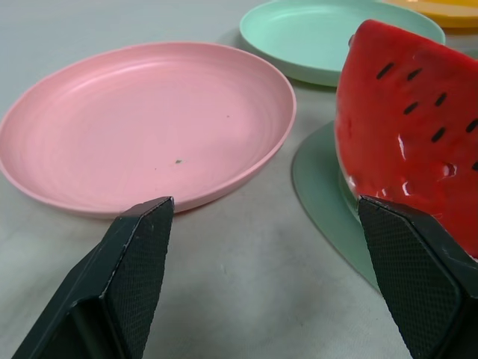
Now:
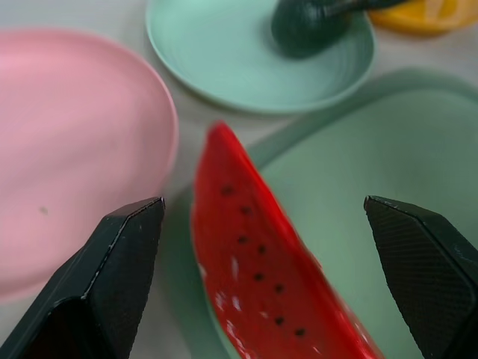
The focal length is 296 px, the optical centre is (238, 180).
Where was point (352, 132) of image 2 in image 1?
hidden
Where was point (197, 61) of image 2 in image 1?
[283, 56]
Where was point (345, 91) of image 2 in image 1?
hidden
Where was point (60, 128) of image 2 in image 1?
[176, 108]
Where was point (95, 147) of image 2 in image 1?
[210, 119]
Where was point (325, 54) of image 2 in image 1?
hidden
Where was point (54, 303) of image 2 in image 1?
on the gripper
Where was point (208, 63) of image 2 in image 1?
[293, 57]
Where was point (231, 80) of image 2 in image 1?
[318, 65]
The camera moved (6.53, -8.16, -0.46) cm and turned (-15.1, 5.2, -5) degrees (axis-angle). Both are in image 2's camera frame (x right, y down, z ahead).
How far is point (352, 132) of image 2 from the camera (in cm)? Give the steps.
Same point in image 1: hidden, so can't triangulate
Depth by eye ≈ 22.5 cm
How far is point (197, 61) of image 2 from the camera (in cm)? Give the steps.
Same point in image 1: (283, 56)
Lens distortion: small
Without the rotation = (283, 56) rotated by (15.1, -5.2, 5) degrees = (277, -43)
Parallax in y = -43 - 61 = -104 px
Pixels from centre = -43 - 180 = -223 px
Depth = (focal length * move down - pixels from centre * move ahead) / parallax = (296 * (-8.16) - (-223) * (-0.46)) / (-104) = (-2415.36 - 102.58) / (-104) = -2517.94 / (-104) = 24.2 cm
